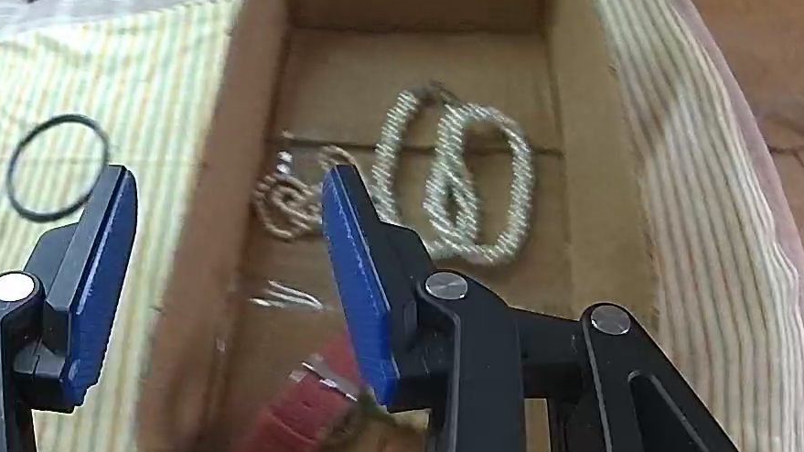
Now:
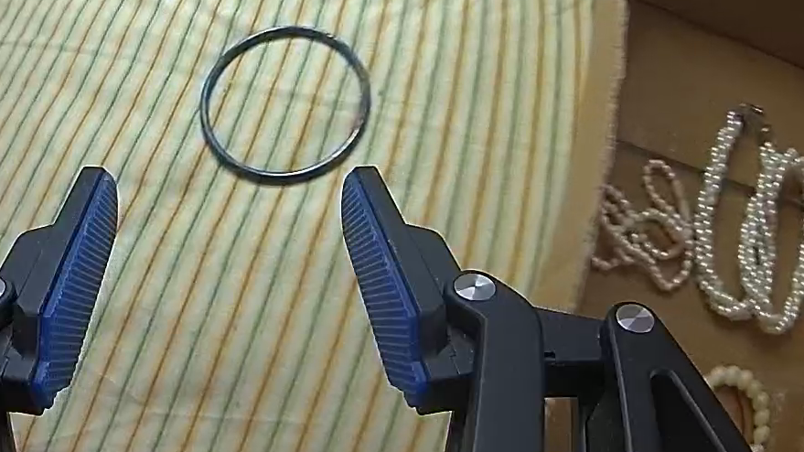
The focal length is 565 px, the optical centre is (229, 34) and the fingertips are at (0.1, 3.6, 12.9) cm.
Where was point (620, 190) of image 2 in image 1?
[298, 177]
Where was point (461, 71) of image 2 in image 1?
[172, 119]
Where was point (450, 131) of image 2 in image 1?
[163, 162]
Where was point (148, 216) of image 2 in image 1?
out of view
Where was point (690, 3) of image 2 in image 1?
[363, 16]
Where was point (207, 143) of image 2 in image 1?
[11, 203]
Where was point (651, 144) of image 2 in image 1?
[325, 136]
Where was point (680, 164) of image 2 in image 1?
[355, 145]
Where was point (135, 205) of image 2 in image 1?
out of view
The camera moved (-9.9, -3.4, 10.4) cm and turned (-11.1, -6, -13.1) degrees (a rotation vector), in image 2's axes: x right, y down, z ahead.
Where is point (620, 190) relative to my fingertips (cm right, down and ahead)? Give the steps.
In image 1: (298, 177)
Lens distortion: too large to triangulate
Estimated depth: about 17.4 cm
Right of the camera: about 15.1 cm
Down from the camera: about 6.0 cm
From the fingertips = (right, down, depth) - fingertips = (15.1, 6.0, 17.4) - (0.1, 3.6, 12.9) = (15.0, 2.4, 4.5) cm
Between the fingers? no
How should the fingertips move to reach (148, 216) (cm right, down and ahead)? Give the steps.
In image 1: out of view, so can't triangulate
Estimated depth: about 21.2 cm
Right of the camera: about -3.2 cm
Down from the camera: about 7.1 cm
From the fingertips = (right, down, depth) - fingertips = (-3.2, 7.1, 21.2) - (0.1, 3.6, 12.9) = (-3.3, 3.5, 8.3) cm
Between the fingers? no
